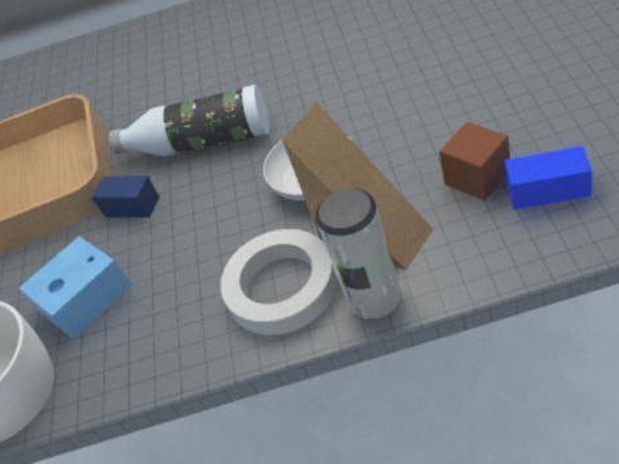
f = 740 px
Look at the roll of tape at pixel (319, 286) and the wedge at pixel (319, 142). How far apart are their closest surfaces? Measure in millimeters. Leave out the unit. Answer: 12
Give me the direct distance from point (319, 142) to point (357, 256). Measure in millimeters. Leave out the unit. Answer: 136
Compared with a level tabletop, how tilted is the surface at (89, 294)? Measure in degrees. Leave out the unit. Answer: 89
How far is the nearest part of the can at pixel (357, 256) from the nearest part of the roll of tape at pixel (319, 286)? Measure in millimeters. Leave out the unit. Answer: 17
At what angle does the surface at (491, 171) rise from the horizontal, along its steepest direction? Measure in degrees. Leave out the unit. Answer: 90
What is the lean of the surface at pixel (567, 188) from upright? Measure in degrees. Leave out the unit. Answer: 0
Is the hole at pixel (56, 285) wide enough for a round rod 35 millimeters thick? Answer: no
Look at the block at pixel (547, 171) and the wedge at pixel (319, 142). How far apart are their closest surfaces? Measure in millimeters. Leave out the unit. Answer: 84
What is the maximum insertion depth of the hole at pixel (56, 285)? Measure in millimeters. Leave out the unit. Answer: 10
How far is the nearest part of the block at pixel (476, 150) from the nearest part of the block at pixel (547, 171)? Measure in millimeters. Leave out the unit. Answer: 7
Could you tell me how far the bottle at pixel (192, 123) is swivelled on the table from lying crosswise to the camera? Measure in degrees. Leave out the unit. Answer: 2
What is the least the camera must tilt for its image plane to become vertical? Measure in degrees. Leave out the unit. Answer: 46
